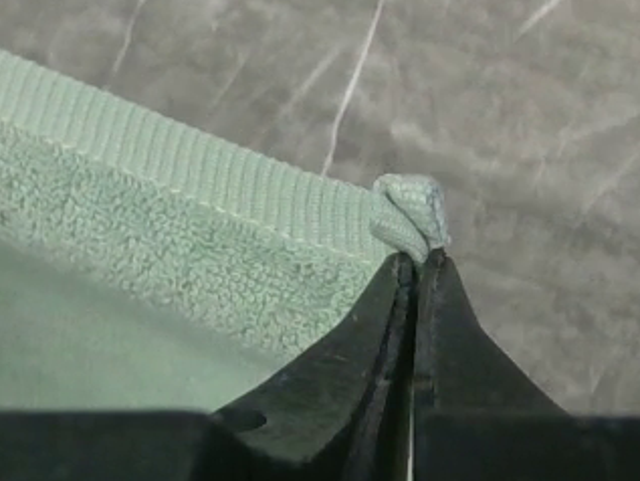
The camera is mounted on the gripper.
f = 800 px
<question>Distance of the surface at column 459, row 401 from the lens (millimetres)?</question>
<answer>Approximately 82 millimetres.</answer>
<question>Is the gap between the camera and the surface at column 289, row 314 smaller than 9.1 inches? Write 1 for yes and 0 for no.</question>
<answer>1</answer>
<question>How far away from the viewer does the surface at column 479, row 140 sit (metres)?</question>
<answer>Approximately 0.327 metres.</answer>
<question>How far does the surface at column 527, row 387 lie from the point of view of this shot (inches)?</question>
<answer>Approximately 3.4 inches.</answer>
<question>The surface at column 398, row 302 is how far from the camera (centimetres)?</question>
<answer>Approximately 11.9 centimetres.</answer>
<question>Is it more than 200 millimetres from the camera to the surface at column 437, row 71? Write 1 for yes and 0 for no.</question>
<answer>1</answer>
